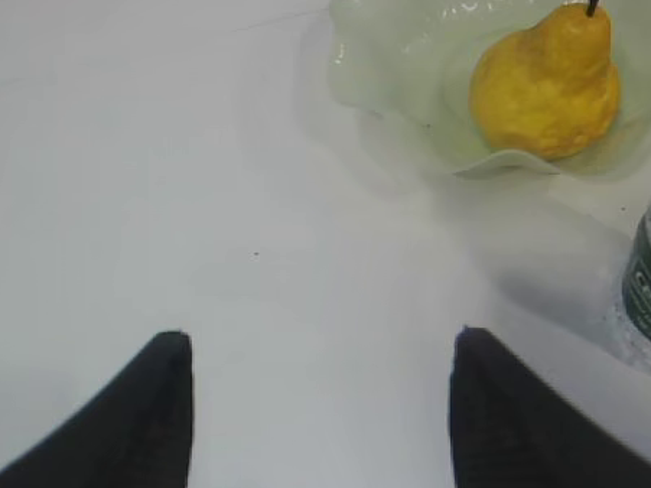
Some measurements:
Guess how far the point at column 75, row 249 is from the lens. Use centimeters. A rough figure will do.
41 cm.
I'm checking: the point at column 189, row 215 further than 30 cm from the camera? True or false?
True.
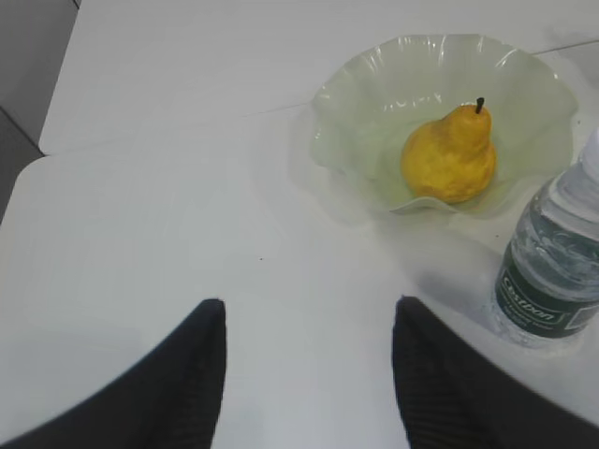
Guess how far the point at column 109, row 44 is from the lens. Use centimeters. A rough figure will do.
64 cm.
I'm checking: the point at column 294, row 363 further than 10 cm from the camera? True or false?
True.
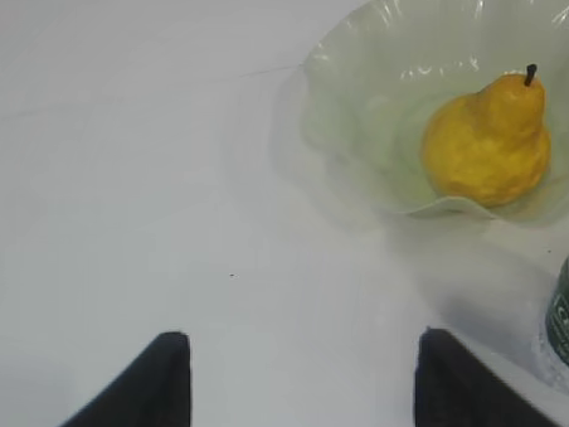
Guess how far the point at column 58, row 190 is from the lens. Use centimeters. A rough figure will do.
46 cm.
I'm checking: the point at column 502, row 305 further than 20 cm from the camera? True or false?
True.
